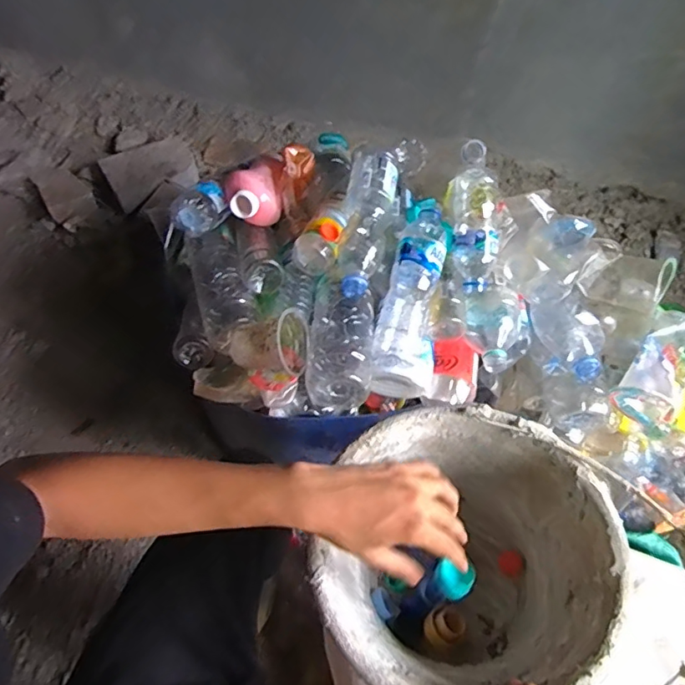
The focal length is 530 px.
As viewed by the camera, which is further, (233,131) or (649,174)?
(233,131)

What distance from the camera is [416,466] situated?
1.532ft

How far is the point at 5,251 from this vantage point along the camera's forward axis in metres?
1.46

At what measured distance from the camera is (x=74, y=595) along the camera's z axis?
102.6 centimetres

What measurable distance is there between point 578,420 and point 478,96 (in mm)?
1055

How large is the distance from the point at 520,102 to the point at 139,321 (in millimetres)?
1178

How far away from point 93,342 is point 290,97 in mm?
956

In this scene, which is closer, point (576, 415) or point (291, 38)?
point (576, 415)

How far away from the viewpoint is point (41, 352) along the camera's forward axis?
1276 mm

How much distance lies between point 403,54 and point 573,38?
44.7 centimetres

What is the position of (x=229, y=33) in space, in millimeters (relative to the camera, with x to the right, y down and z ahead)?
(-325, -886, 1510)

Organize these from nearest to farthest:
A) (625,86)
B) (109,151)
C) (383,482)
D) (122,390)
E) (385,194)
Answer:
(383,482) → (385,194) → (122,390) → (625,86) → (109,151)

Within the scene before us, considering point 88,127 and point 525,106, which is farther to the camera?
point 88,127

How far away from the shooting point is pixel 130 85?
66.96 inches

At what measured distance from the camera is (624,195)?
1585 millimetres

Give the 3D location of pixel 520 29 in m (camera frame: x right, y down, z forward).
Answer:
(0.443, -0.782, 1.314)

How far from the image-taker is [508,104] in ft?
4.80

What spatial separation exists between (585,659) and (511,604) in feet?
0.62

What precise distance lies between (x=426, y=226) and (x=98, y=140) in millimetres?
1466

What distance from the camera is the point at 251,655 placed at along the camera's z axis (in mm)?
549

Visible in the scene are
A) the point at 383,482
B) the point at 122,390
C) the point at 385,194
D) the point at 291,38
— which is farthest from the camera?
the point at 291,38

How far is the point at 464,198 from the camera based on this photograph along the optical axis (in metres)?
0.73

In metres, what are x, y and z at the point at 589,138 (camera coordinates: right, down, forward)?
(0.690, -0.571, 1.471)
